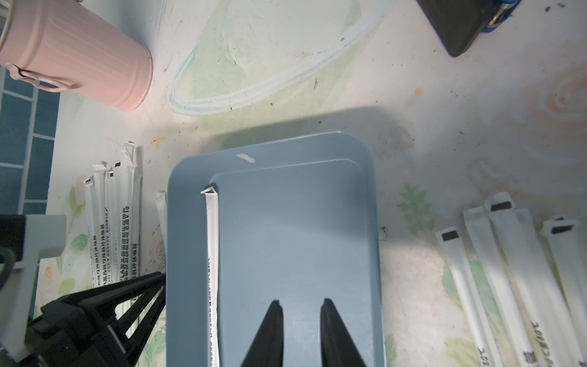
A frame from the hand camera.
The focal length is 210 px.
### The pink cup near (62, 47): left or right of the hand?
left

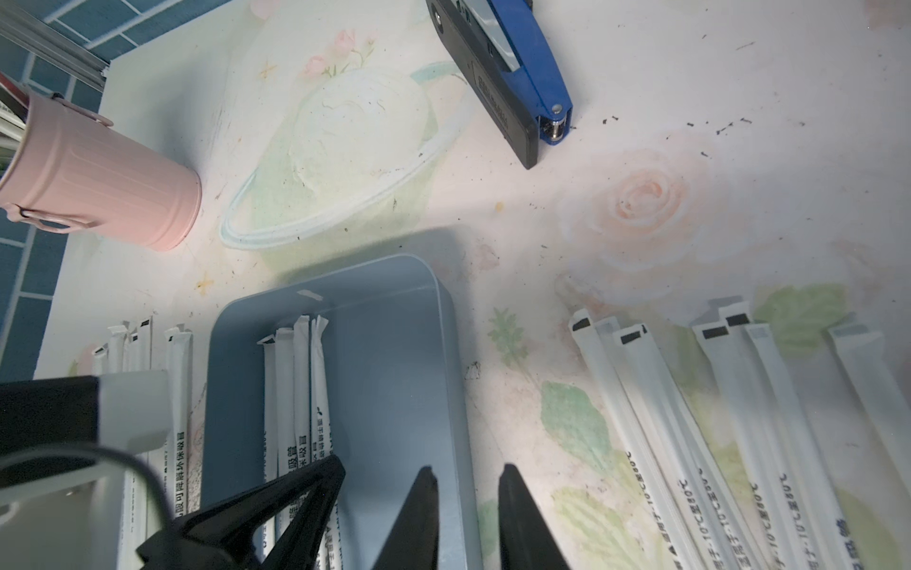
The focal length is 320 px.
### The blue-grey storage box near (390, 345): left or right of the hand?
left

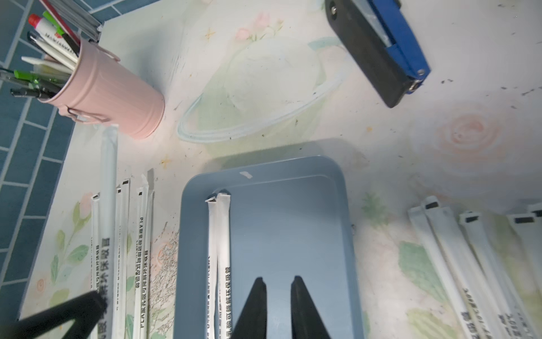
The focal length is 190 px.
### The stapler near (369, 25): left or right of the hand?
right

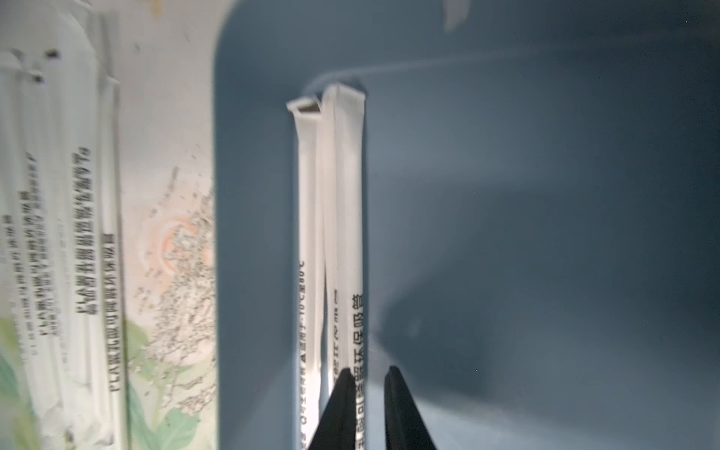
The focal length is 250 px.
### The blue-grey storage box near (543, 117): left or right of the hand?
right

